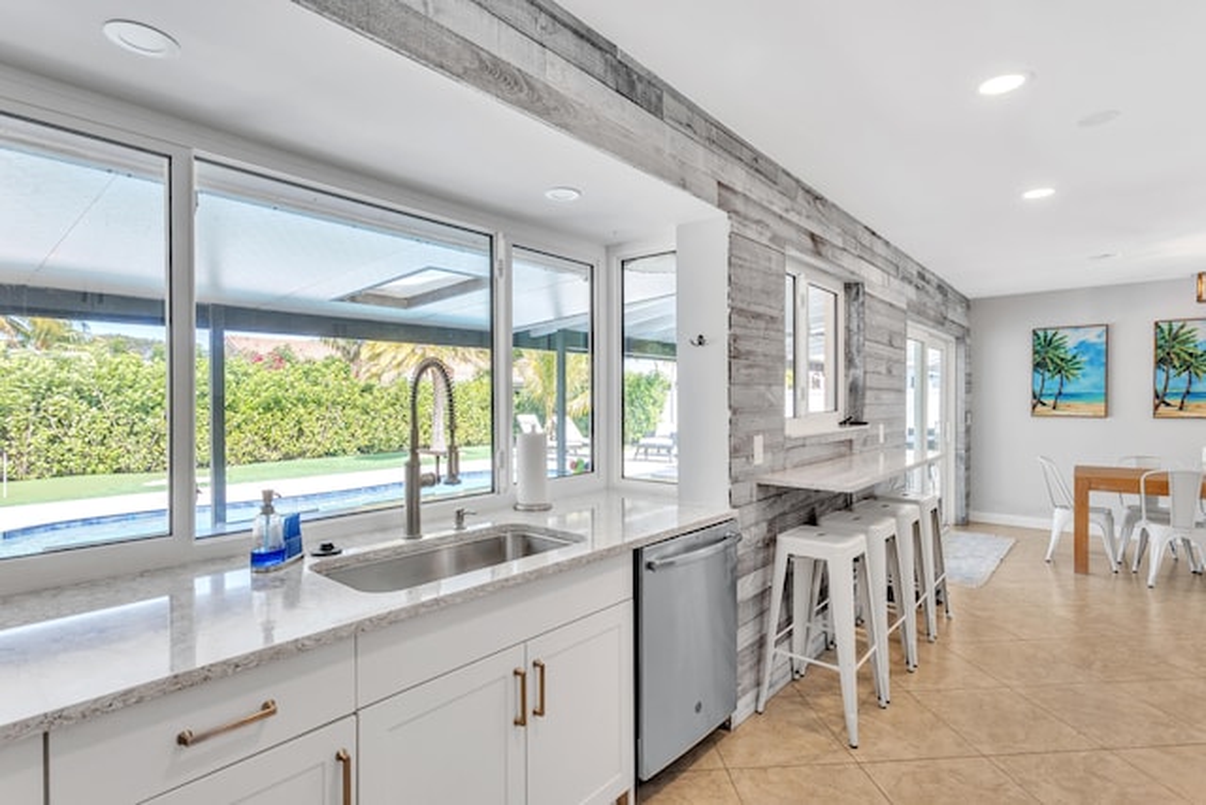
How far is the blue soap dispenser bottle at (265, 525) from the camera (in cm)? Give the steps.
Endpoints: (267, 488), (267, 570)
Physical size ≈ 20.9 cm
Size in pixels = 570 − 488 = 82 px
Focal length ≈ 620 px
Distance = focal length × physical size ÷ size in pixels = 620 × 20.9 ÷ 82 = 158.0 cm
